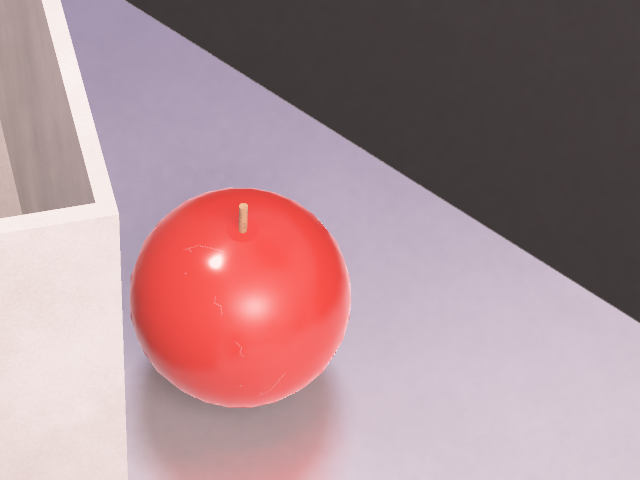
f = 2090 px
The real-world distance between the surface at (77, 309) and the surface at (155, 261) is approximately 0.128 m.
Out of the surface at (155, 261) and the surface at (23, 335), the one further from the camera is the surface at (155, 261).
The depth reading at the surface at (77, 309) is 0.473 m.
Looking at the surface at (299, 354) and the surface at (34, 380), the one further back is the surface at (299, 354).
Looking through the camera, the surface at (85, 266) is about 0.462 m away.
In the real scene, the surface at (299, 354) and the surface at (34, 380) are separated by 0.125 m, point to point.
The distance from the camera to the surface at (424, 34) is 1.151 m.
